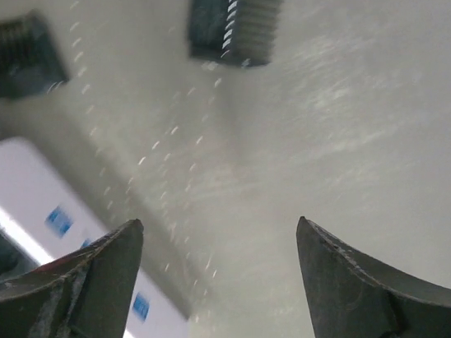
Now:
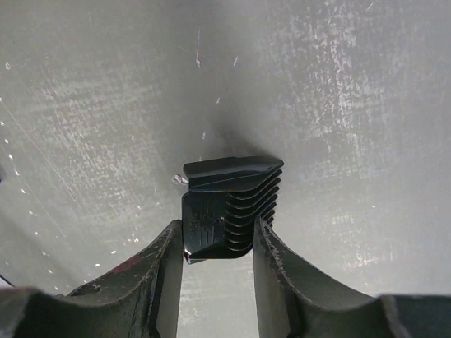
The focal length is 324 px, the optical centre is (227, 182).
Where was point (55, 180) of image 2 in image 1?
[112, 73]
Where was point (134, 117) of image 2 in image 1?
[175, 8]
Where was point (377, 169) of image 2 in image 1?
[366, 40]
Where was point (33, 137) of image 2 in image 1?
[98, 34]
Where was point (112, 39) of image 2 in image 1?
out of view
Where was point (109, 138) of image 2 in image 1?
[156, 29]
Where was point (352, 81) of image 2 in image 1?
out of view
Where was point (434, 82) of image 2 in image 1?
out of view
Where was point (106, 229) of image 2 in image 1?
[151, 119]
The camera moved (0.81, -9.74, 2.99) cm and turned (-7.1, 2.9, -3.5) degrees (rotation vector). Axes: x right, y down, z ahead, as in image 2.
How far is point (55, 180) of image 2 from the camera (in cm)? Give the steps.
In image 1: (112, 73)
Lens distortion: small
Without the rotation = (112, 73) rotated by (7.1, -2.9, 3.5) degrees = (95, 15)
Shift in y = 15 − 180 = -165 px
Pixels from centre = 15 − 182 = -167 px
Depth = (focal length × move down − pixels from centre × move ahead) / shift = (324 × (-9.74) − (-167) × 2.99) / (-165) = (-3155.76 − (-499.33)) / (-165) = -2656.43 / (-165) = 16.1 cm
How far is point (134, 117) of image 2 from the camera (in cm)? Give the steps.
In image 1: (175, 8)
Lens distortion: small
Without the rotation = (175, 8) rotated by (7.1, -2.9, 3.5) degrees = (166, -53)
Shift in y = -53 − 117 = -170 px
Pixels from centre = -53 − 182 = -235 px
Depth = (focal length × move down − pixels from centre × move ahead) / shift = (324 × (-9.74) − (-235) × 2.99) / (-170) = (-3155.76 − (-702.65)) / (-170) = -2453.11 / (-170) = 14.4 cm
